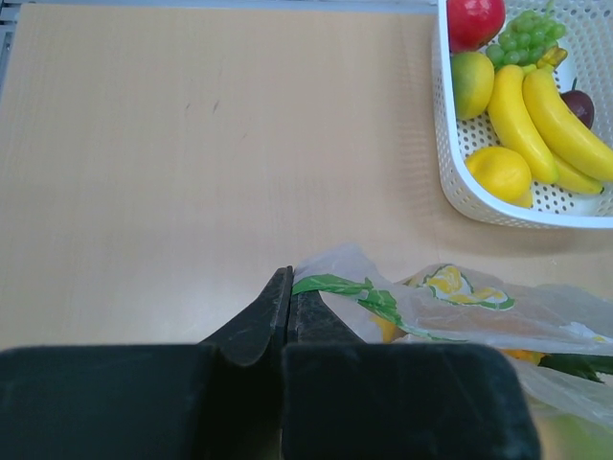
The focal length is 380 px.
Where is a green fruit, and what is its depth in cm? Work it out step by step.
Position in the image: (471, 67)
Opposite edges: (472, 52), (472, 117)
Span in pixels = 117 - 52 = 65 px
Physical span: about 7.1 cm
Depth = focal length * physical span / span in pixels = 380 * 7.1 / 65 = 41.5 cm
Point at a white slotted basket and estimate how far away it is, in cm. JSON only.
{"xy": [586, 18], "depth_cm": 47.5}
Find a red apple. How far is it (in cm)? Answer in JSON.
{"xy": [475, 21], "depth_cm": 44.7}
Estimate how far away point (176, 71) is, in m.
0.47
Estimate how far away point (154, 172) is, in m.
0.43
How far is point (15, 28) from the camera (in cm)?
47.6
